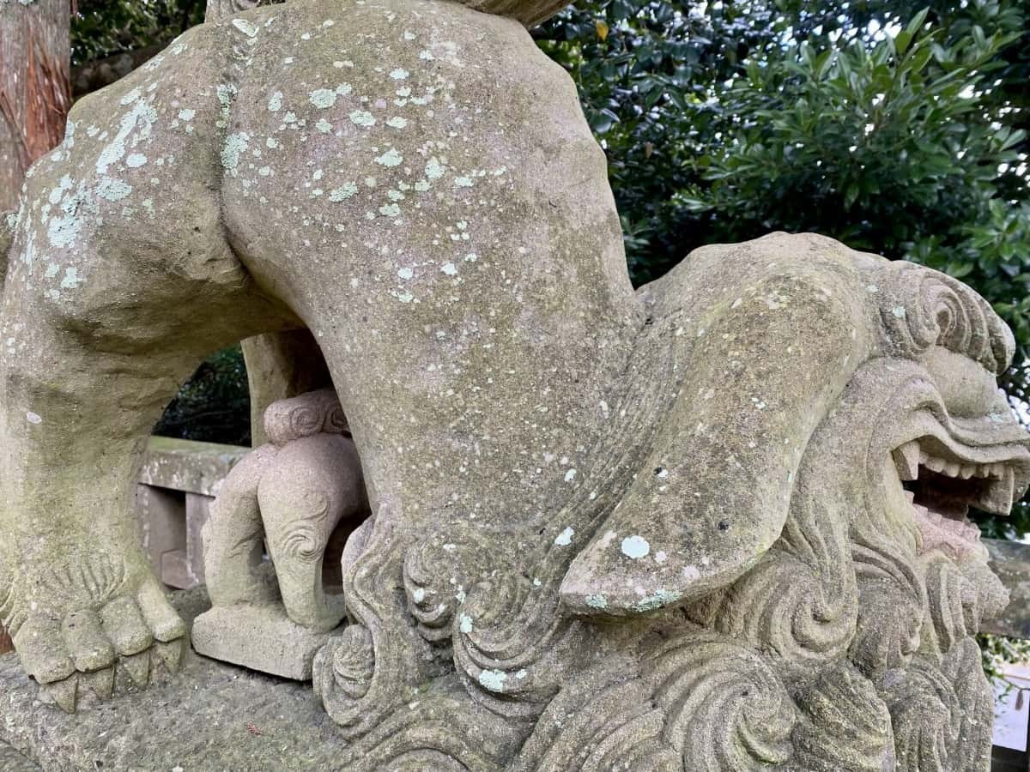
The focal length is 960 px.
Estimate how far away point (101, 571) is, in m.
1.024
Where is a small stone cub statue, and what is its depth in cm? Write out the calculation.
Pixel: (293, 535)
Edges: (251, 667), (323, 389)
Size in pixels = sqrt((323 - 251)**2 + (667 - 389)**2) = 287 px
Real size ~ 30.0 cm
Depth = focal length * real size / size in pixels = 960 * 30.0 / 287 = 100.3 cm
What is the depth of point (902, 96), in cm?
136.8
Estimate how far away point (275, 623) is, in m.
0.987
